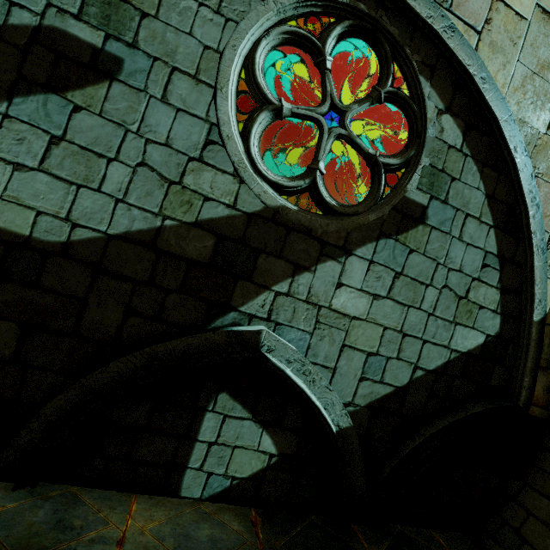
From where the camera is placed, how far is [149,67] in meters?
3.00

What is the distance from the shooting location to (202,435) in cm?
322

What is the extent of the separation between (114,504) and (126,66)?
4634 millimetres

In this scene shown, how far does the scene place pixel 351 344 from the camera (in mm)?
3771

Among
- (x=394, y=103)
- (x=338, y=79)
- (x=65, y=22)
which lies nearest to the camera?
(x=65, y=22)

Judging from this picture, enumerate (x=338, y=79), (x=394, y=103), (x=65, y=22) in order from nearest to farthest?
(x=65, y=22), (x=394, y=103), (x=338, y=79)

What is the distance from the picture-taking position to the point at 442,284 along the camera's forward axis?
13.3ft

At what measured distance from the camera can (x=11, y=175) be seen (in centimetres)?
276

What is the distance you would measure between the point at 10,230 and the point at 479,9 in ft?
21.4

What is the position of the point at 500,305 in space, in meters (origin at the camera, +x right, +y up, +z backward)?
(3.58, -0.48, -4.36)

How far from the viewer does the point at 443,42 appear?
12.2 ft

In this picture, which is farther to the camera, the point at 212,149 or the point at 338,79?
the point at 338,79

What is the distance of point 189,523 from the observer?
296cm

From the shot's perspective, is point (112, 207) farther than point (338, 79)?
No

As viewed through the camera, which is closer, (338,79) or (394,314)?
(394,314)

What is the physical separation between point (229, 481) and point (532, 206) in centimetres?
587

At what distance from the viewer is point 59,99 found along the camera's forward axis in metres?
2.82

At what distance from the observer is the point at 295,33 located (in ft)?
11.2

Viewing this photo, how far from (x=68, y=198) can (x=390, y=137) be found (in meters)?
9.82

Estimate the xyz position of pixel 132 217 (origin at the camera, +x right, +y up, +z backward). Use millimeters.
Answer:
(-1572, 632, -3039)

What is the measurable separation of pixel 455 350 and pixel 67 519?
16.8ft

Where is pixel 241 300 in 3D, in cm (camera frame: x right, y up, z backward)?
(-41, -31, -338)

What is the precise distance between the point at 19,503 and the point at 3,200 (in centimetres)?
292
